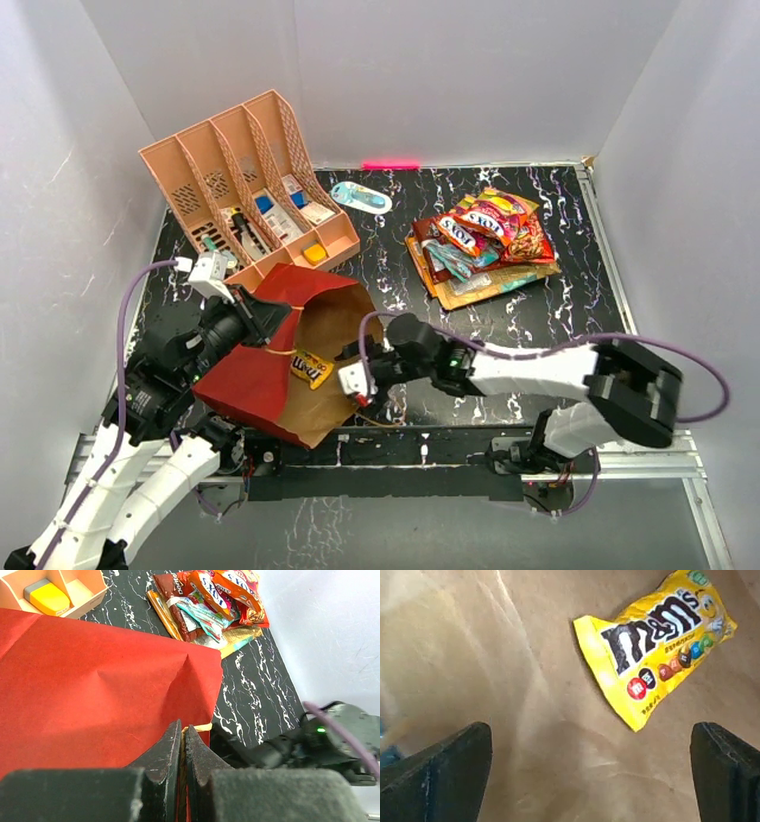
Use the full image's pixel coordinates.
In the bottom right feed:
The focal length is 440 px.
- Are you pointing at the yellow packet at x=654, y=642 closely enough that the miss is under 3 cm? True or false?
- false
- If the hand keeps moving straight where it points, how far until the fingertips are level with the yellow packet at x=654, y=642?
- Estimated 8.7 cm.
